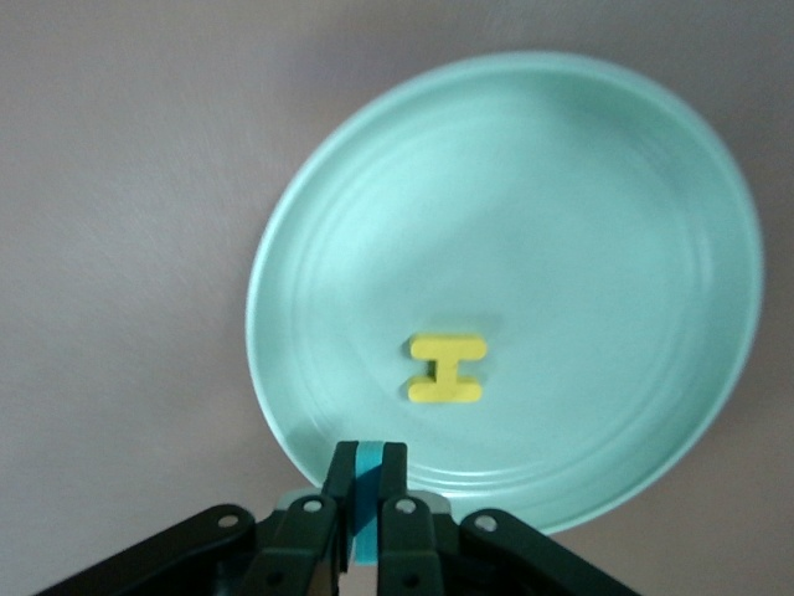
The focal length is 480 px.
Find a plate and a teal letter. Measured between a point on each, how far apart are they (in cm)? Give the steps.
Plate: at (557, 188), depth ≈ 19.0 cm
Teal letter: at (369, 497), depth ≈ 13.7 cm
Offset across the image ≈ 12.3 cm
Depth offset = 19.0 - 13.7 = 5.3 cm
Distance = sqrt(offset across the image^2 + depth offset^2) = sqrt(12.3^2 + 5.3^2) = 13.4 cm
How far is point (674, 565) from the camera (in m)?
0.27
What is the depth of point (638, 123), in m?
0.17
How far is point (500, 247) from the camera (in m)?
0.20
